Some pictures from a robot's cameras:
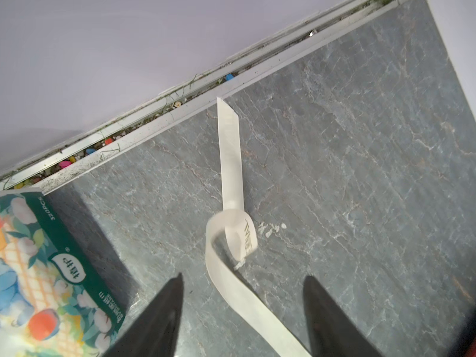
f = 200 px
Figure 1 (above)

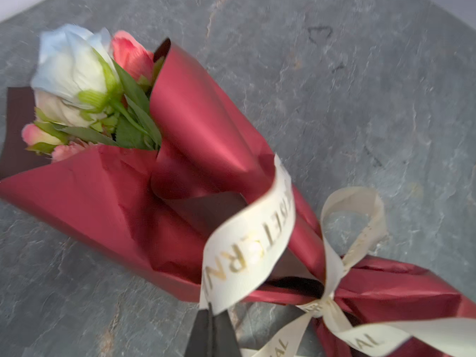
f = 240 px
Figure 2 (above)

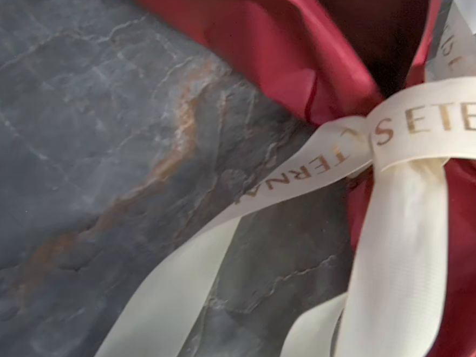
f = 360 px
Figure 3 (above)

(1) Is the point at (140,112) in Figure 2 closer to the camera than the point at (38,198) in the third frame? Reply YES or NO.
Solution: NO
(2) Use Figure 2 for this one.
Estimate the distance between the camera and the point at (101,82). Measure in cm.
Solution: 19.1
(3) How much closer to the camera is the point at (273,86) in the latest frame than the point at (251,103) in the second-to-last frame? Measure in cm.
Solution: 16.0
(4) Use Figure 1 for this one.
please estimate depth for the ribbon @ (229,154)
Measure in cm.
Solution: 23.9
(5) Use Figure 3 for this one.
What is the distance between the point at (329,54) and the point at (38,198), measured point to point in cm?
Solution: 10.5
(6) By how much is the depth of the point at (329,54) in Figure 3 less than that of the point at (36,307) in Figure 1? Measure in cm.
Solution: 2.3
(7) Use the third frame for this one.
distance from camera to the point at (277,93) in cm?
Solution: 15.7
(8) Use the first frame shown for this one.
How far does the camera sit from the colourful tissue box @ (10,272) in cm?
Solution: 13.6
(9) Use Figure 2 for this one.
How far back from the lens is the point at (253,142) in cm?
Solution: 22.0
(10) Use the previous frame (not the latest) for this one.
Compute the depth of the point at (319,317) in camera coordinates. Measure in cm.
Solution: 20.3
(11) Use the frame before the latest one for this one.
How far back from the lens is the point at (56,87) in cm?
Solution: 17.5
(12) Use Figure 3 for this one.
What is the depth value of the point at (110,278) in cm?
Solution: 14.5
